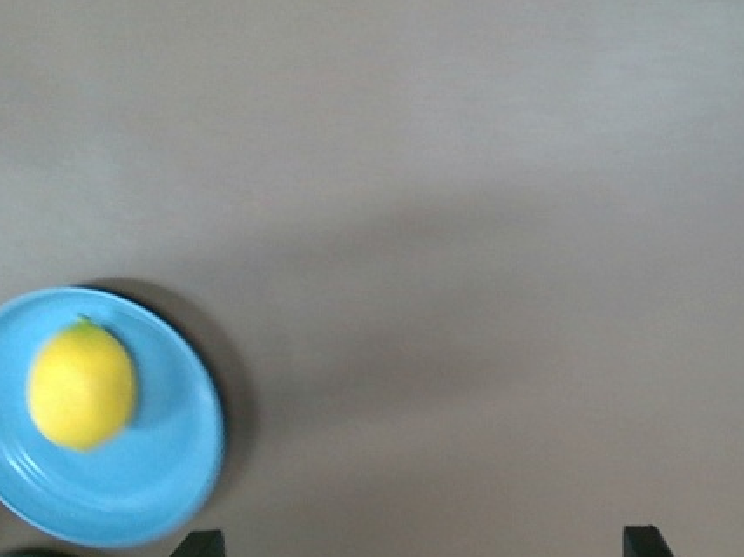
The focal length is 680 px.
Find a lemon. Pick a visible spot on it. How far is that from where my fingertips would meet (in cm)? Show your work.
Where the fingertips would meet: at (426, 537), depth ≈ 16.4 cm
Lemon: at (79, 385), depth ≈ 43.5 cm
Ahead = object depth − fingertip depth = 43.5 − 16.4 = 27.1 cm
Right of the fingertips ≈ -24.4 cm
Down from the fingertips ≈ 0.1 cm
Total distance = √(ahead² + right² + down²) = √(27.1² + (-24.4)² + 0.1²) = 36.5 cm
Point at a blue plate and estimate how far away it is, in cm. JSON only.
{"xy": [164, 481], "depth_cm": 50.3}
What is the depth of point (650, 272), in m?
0.46
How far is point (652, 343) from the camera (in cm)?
46.9
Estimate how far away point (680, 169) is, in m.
0.45
